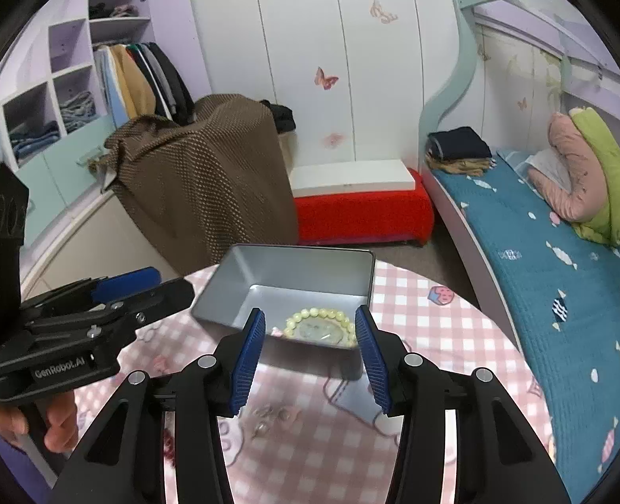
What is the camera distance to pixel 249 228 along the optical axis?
2.529 feet

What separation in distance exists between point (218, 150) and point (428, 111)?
3.726 feet

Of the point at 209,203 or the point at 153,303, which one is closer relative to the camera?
the point at 153,303

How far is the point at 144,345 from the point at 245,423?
17.2cm

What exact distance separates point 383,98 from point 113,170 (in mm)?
1312

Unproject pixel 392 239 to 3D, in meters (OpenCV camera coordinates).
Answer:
(0.450, -0.068, 1.278)

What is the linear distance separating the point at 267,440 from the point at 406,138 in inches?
58.07

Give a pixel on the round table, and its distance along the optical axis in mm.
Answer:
[431, 329], 211 mm

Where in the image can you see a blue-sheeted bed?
(549,270)

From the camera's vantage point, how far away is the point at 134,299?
0.10 metres

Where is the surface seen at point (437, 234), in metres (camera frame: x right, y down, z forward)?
(0.780, -0.109, 1.351)

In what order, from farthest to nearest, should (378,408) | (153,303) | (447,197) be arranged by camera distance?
(447,197) > (378,408) > (153,303)

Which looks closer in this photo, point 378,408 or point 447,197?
point 378,408

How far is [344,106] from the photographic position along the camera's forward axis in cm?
115.5

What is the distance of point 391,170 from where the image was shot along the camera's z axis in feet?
3.93

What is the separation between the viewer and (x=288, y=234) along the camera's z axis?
1090 millimetres

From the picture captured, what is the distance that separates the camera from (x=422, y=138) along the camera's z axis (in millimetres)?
1187

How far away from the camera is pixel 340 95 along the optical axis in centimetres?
111.3

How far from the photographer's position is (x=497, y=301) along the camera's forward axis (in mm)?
555

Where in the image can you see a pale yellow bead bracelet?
[320, 324]

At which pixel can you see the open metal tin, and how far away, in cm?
(296,270), 25.0 cm
